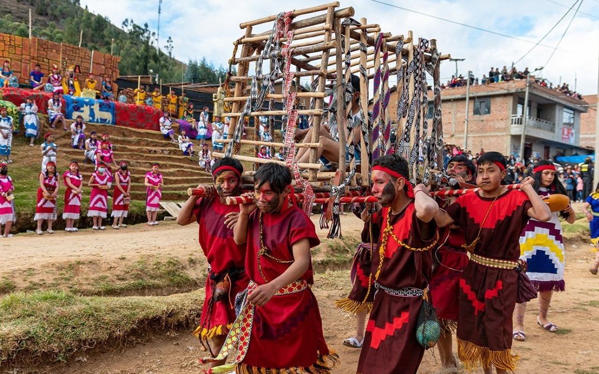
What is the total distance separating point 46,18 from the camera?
2141 inches

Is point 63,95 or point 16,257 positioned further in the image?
point 63,95

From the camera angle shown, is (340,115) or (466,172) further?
(466,172)

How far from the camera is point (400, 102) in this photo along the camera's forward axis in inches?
179

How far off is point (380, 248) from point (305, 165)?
0.90 metres

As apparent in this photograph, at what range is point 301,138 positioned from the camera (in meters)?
4.43

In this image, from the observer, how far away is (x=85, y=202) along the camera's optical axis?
39.8 feet

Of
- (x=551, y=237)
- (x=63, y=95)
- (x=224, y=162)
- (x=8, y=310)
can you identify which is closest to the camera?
(x=224, y=162)

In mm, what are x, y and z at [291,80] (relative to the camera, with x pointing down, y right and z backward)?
(-944, -71, -4074)

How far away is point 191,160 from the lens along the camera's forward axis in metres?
18.3

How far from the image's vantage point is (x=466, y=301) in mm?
3781

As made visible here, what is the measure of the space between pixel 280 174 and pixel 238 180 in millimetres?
620

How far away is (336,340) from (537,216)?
275 cm

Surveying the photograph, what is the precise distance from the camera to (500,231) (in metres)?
3.63

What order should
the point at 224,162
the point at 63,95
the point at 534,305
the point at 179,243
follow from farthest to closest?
the point at 63,95
the point at 179,243
the point at 534,305
the point at 224,162

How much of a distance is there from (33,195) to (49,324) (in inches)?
340

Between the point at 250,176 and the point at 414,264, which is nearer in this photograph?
the point at 414,264

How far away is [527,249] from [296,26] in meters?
3.87

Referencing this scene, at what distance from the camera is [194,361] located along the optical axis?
178 inches

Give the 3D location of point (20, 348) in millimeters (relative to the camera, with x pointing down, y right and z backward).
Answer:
(1384, -2387, -3949)

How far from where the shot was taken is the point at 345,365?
449 cm

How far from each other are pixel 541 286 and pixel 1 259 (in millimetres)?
7279

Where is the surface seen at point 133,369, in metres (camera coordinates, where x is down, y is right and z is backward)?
(1.71, -1.55, -4.32)
